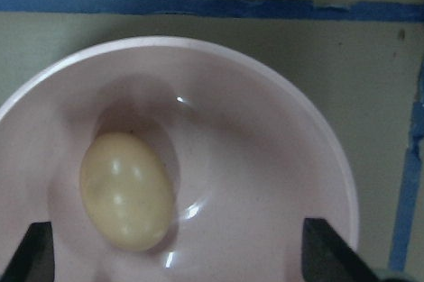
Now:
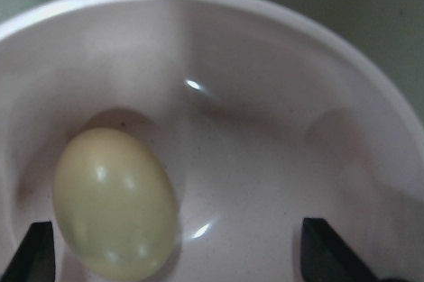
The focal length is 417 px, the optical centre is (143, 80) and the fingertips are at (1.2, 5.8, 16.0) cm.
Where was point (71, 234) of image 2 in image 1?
[94, 213]
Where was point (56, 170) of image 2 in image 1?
[82, 164]
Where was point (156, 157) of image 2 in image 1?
[158, 157]
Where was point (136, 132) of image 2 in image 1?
[142, 136]
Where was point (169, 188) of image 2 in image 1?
[168, 181]
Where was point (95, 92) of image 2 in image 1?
[110, 106]
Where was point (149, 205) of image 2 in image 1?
[152, 190]
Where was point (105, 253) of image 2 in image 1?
[119, 228]
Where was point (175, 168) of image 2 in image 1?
[172, 164]
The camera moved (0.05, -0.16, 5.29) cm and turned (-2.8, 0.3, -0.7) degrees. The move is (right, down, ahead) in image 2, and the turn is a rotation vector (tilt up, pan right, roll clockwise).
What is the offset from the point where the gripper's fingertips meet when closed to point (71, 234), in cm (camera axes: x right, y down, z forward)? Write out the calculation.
In image 1: (94, 213)
Lens distortion: small
Corrected for the turn = (94, 213) rotated by (2.8, -0.3, 0.7) degrees = (91, 190)
Shift in y = 190 − 234 = -44 px
Pixels from centre = 190 − 80 = 110 px
Depth = (focal length × move down − pixels from centre × move ahead) ÷ shift = (417 × (-0.16) − 110 × 5.29) ÷ (-44) = (-66.72 − 581.9) ÷ (-44) = -648.62 ÷ (-44) = 14.7 cm
Right of the camera = (x − centre x) × depth ÷ focal length = (71 − 143) × 14.7 ÷ 417 = -2.5 cm
Down from the camera = (y − centre y) × depth ÷ focal length = (234 − 80) × 14.7 ÷ 417 = 5.4 cm
Offset = (right, down, depth) − fingertips = (-2.5, 5.4, 14.7) − (1.2, 5.8, 16.0) = (-3.7, -0.4, -1.3) cm
Would closing now pinch that exact spot? maybe
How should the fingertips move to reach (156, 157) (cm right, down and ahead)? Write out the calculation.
In image 1: (158, 157)
Lens distortion: small
Corrected for the turn = (158, 157) rotated by (2.8, -0.3, 0.7) degrees = (155, 136)
Shift in y = 136 − 157 = -21 px
Pixels from centre = 136 − 80 = 56 px
Depth = (focal length × move down − pixels from centre × move ahead) ÷ shift = (417 × (-0.16) − 56 × 5.29) ÷ (-21) = (-66.72 − 296.24) ÷ (-21) = -362.96 ÷ (-21) = 17.3 cm
Right of the camera = (x − centre x) × depth ÷ focal length = (156 − 143) × 17.3 ÷ 417 = 0.5 cm
Down from the camera = (y − centre y) × depth ÷ focal length = (157 − 80) × 17.3 ÷ 417 = 3.2 cm
Offset = (right, down, depth) − fingertips = (0.5, 3.2, 17.3) − (1.2, 5.8, 16.0) = (-0.7, -2.6, 1.3) cm
Would closing now pinch that exact spot? no
